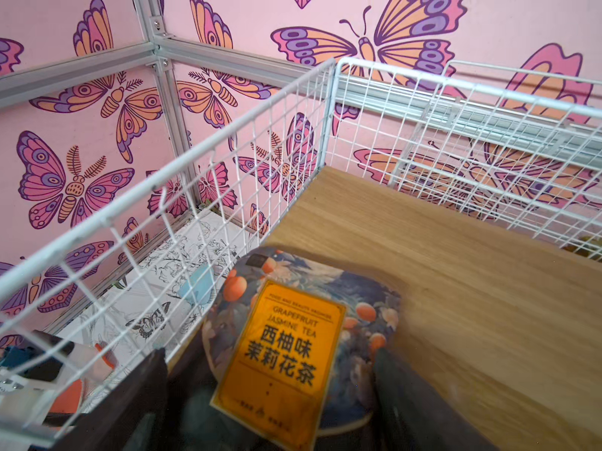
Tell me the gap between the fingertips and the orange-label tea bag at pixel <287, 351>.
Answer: 0.7 cm
